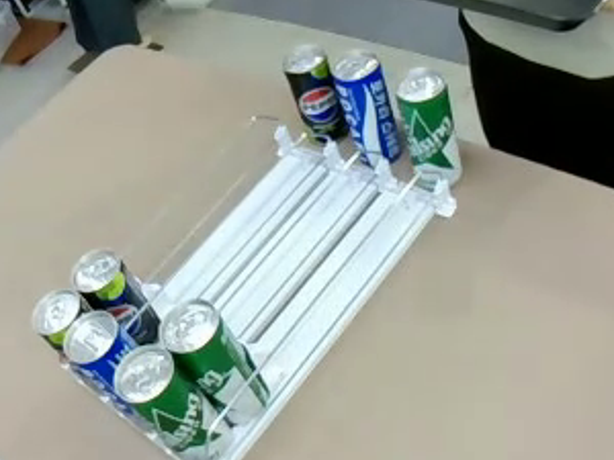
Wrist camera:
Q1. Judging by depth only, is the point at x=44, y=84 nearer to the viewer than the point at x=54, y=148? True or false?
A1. False.

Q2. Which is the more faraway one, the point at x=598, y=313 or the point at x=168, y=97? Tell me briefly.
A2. The point at x=168, y=97, I'd say.

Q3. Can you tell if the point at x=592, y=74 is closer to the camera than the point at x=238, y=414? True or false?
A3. False.

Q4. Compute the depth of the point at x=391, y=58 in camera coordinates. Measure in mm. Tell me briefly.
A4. Maybe 2445mm.

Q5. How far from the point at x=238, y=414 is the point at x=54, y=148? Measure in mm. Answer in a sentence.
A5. That's roughly 604mm.

